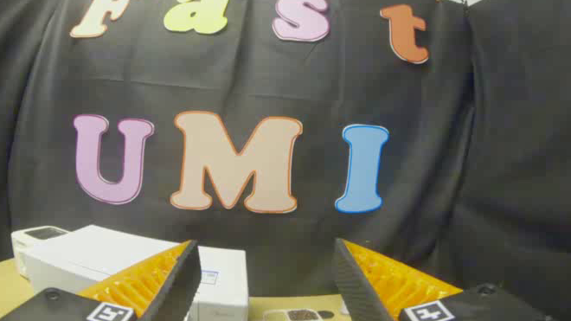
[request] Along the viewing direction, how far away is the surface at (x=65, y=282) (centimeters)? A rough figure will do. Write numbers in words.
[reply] Thirty-two centimetres.
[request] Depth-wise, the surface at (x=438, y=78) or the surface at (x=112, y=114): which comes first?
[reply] The surface at (x=112, y=114).
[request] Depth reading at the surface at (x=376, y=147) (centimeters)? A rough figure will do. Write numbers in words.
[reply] Eighty-four centimetres.
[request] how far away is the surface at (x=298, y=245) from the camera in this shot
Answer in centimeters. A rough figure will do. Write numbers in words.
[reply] Eighty centimetres.
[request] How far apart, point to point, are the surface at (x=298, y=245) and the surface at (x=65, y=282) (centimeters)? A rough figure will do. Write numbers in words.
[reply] Sixty-three centimetres.
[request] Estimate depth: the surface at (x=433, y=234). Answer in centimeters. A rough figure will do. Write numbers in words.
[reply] Eighty-nine centimetres.
